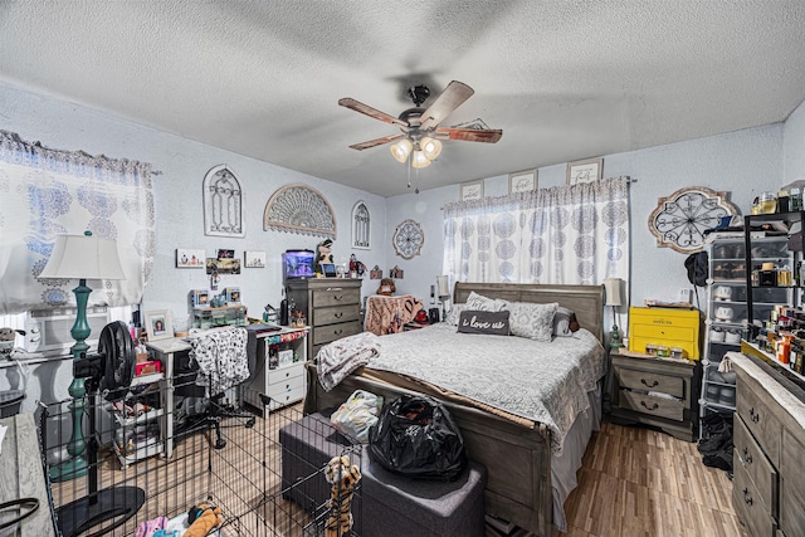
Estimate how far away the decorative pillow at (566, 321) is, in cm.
342.2
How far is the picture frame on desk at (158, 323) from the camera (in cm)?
291.0
